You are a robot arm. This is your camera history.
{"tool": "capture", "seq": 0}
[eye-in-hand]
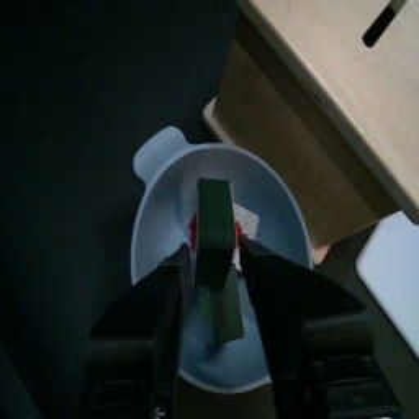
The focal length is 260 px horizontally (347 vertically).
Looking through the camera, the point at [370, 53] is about fifteen centimetres away.
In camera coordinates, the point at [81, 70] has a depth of twenty-three centimetres.
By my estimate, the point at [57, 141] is twenty-one centimetres from the camera.
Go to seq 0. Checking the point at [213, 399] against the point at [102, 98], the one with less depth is the point at [213, 399].
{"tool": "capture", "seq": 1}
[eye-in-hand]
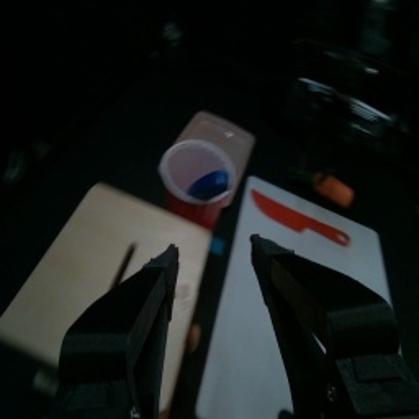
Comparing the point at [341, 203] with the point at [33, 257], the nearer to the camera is the point at [33, 257].
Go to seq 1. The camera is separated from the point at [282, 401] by thirty-one centimetres.
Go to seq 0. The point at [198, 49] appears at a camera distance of twenty-six centimetres.
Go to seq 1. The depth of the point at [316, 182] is fifty-two centimetres.
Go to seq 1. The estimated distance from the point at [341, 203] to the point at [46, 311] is fifty centimetres.
